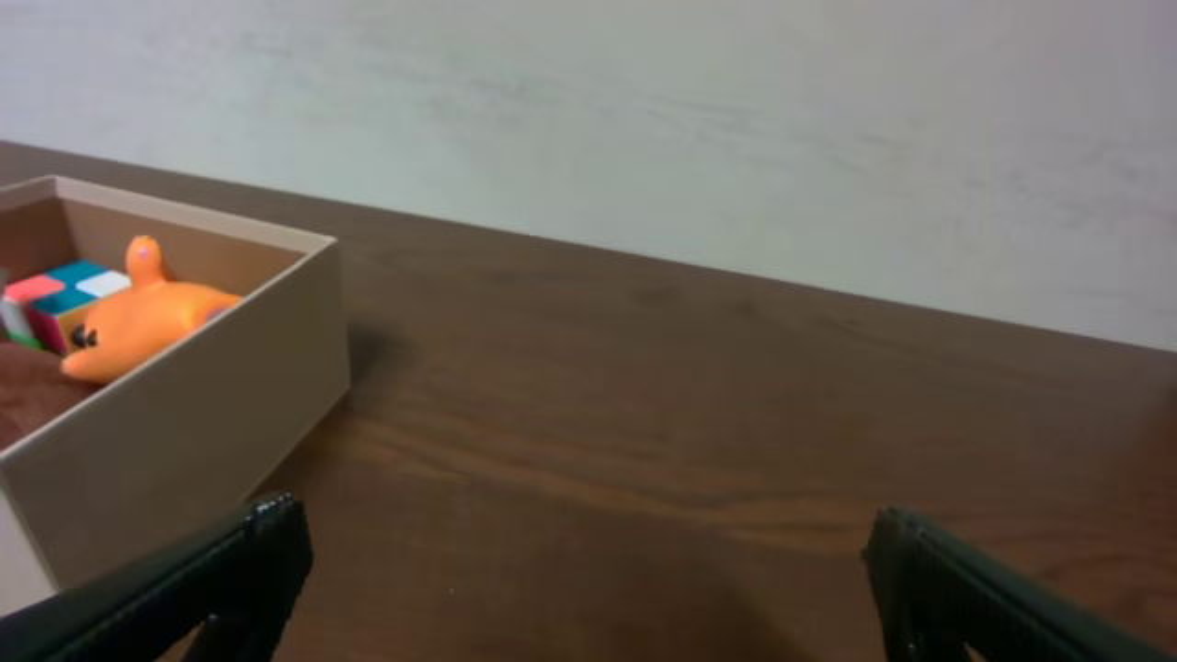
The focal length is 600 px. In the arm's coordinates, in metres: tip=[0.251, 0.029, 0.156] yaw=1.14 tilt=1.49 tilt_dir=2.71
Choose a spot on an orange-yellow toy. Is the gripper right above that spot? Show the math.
Orange-yellow toy: pixel (159, 320)
Spot straight below the gripper: below the picture
Offset right in the picture ≈ -0.187 m
Offset up in the picture ≈ 0.164 m
Picture right, in the arm's axes = (cos(yaw), sin(yaw)) = (cos(1.14), sin(1.14)) = (0.418, 0.909)
Picture up, in the arm's axes = (-sin(yaw), cos(yaw)) = (-0.909, 0.418)
Move = offset right × picture right + offset up × picture up = -0.187 × (0.418, 0.909) + 0.164 × (-0.909, 0.418) = (-0.227, -0.101) m
New position = tip + move = (0.251, 0.029) + (-0.227, -0.101) = (0.024, -0.072) m
Length of the move = √((-0.227)² + (-0.101)²) = 0.248 m
Lined up (within 0.02 m)? 0.248 ≥ 0.02, so no
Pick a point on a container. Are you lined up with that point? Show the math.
Container: pixel (203, 414)
Spot straight below the gripper: below the picture
Offset right in the picture ≈ -0.158 m
Offset up in the picture ≈ 0.135 m
Picture right, in the arm's axes = (cos(yaw), sin(yaw)) = (cos(1.14), sin(1.14)) = (0.418, 0.909)
Picture up, in the arm's axes = (-sin(yaw), cos(yaw)) = (-0.909, 0.418)
Move = offset right × picture right + offset up × picture up = -0.158 × (0.418, 0.909) + 0.135 × (-0.909, 0.418) = (-0.189, -0.087) m
New position = tip + move = (0.251, 0.029) + (-0.189, -0.087) = (0.062, -0.058) m
Length of the move = √((-0.189)² + (-0.087)²) = 0.208 m
Lined up (within 0.02 m)? 0.208 ≥ 0.02, so no
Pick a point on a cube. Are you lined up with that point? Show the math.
Cube: pixel (54, 293)
Spot straight below the gripper: below the picture
Offset right in the picture ≈ -0.295 m
Offset up in the picture ≈ 0.231 m
Picture right, in the arm's axes = (cos(yaw), sin(yaw)) = (cos(1.14), sin(1.14)) = (0.418, 0.909)
Picture up, in the arm's axes = (-sin(yaw), cos(yaw)) = (-0.909, 0.418)
Move = offset right × picture right + offset up × picture up = -0.295 × (0.418, 0.909) + 0.231 × (-0.909, 0.418) = (-0.333, -0.172) m
New position = tip + move = (0.251, 0.029) + (-0.333, -0.172) = (-0.082, -0.143) m
Length of the move = √((-0.333)² + (-0.172)²) = 0.375 m
Lined up (within 0.02 m)? 0.375 ≥ 0.02, so no
